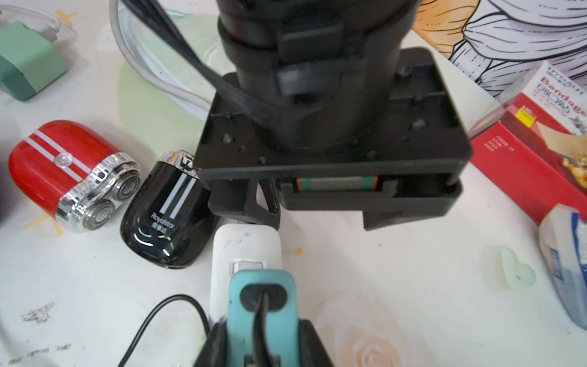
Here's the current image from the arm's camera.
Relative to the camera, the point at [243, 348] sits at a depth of 8.0 centimeters.
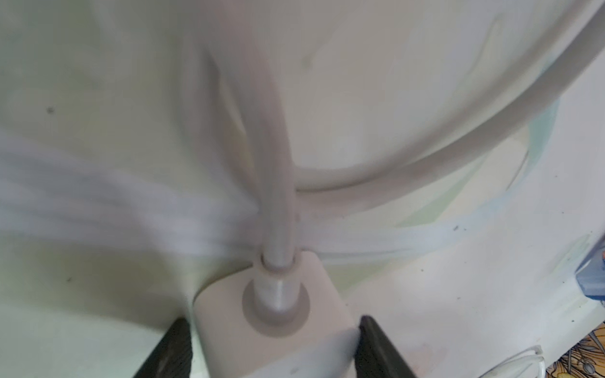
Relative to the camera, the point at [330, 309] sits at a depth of 9.3 centimeters.
